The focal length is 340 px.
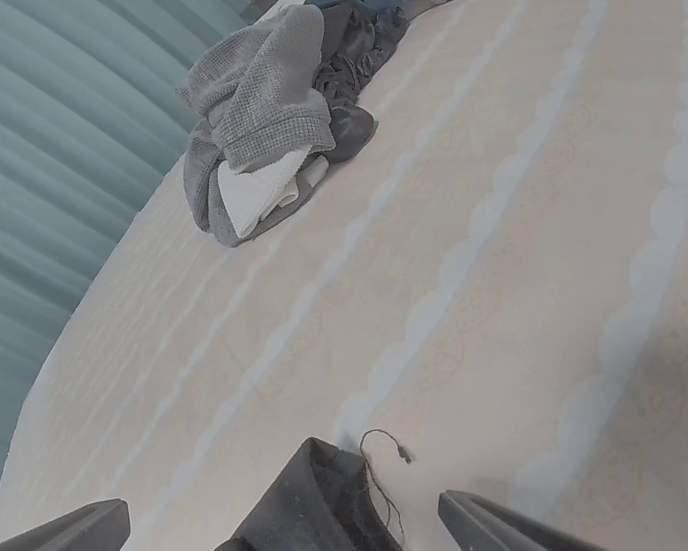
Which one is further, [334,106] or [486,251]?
[334,106]

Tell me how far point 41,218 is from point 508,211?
1.629 meters

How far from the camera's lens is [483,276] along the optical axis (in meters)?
0.148

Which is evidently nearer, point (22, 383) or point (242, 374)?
point (242, 374)

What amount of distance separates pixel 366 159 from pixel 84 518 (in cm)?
26.6

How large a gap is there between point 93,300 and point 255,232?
77.6 cm

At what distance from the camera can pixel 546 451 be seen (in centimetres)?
9.6

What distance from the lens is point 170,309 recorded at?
13.47 inches

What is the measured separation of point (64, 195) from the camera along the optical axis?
1.115 m

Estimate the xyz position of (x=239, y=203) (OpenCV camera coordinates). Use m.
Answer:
(-0.086, -0.063, 0.281)

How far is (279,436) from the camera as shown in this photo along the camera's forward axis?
0.519 ft

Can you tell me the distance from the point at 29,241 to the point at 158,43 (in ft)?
3.253

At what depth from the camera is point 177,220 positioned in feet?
1.774

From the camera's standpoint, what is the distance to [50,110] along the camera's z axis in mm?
980

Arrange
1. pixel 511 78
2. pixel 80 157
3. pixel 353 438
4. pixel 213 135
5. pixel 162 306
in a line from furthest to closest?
pixel 80 157 > pixel 162 306 > pixel 213 135 > pixel 511 78 > pixel 353 438

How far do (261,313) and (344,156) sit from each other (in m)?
0.142

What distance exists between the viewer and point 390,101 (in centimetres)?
29.5

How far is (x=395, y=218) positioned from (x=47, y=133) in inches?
59.93

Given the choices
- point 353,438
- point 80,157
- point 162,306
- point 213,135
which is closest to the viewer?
point 353,438

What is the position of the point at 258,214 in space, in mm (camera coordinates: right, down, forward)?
(-68, -51, 275)

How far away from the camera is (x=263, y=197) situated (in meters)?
0.267

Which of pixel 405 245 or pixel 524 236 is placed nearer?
pixel 524 236

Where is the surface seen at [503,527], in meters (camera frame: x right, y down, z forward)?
(0.040, 0.056, 0.064)
